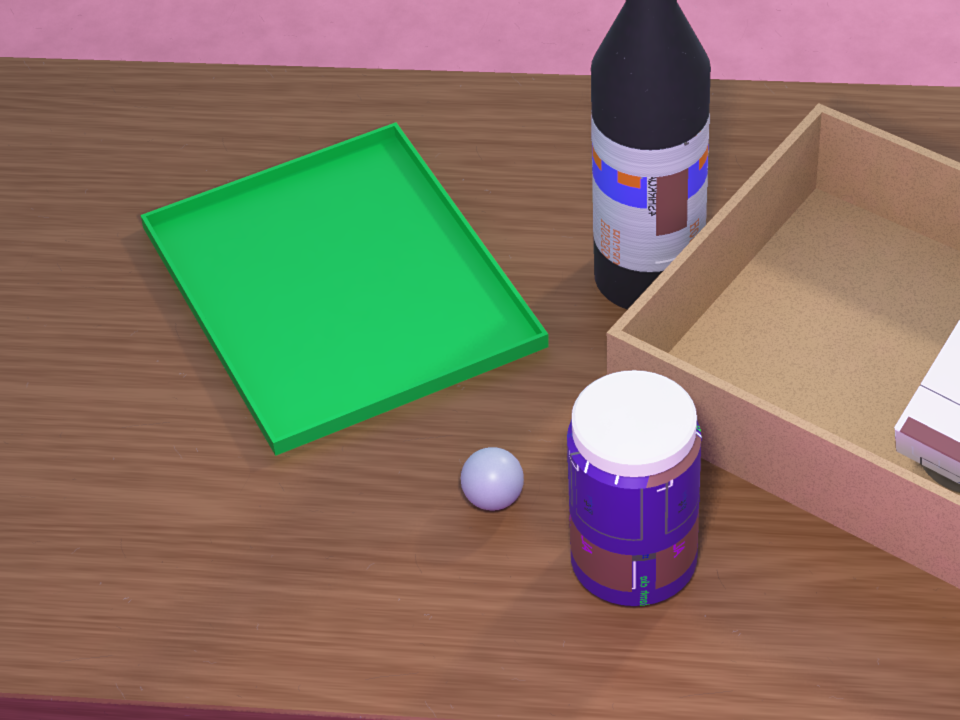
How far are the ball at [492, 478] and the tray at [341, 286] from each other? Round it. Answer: 0.2 metres
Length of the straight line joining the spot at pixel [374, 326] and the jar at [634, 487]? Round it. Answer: 0.3 metres
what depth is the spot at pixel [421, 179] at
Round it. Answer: 1.7 metres
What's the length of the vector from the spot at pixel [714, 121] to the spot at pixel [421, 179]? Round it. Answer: 0.2 metres
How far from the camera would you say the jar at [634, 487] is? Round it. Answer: 1.4 metres
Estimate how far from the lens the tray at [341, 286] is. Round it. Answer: 1.7 metres
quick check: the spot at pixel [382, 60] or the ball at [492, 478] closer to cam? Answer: the ball at [492, 478]
